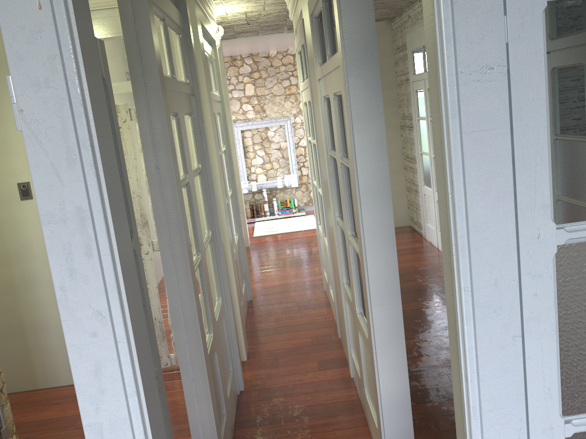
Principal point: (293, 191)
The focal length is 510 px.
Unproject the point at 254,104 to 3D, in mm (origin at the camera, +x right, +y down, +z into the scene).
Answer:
(-694, -1586, 9237)

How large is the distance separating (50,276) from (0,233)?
0.48 meters

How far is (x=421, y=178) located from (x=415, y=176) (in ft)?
1.03

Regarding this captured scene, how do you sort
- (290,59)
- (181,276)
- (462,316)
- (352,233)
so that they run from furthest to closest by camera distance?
(290,59), (352,233), (181,276), (462,316)

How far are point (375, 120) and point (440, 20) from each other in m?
1.20

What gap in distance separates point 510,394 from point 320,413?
2.39 m

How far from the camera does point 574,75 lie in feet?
3.24

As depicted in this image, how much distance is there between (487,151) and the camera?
98cm

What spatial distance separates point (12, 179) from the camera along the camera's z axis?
374 cm

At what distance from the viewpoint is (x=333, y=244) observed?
3.72m

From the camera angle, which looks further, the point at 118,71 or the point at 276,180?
the point at 276,180

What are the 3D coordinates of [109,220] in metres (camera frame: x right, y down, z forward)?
(-0.36, 0.06, 1.00)

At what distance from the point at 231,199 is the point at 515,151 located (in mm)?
4198

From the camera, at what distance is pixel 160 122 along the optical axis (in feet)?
6.94

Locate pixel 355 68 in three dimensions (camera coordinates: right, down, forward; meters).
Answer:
(0.26, -0.51, 2.12)

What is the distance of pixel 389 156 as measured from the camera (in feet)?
24.4

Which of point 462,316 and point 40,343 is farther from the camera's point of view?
point 40,343

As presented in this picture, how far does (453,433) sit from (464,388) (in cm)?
210

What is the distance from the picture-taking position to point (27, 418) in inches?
142

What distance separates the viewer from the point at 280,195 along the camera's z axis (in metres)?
9.50

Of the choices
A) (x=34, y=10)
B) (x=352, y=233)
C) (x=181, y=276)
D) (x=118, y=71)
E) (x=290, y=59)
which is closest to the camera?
(x=34, y=10)

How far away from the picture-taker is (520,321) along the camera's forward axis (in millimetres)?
1034

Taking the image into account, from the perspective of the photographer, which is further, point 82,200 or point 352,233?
point 352,233
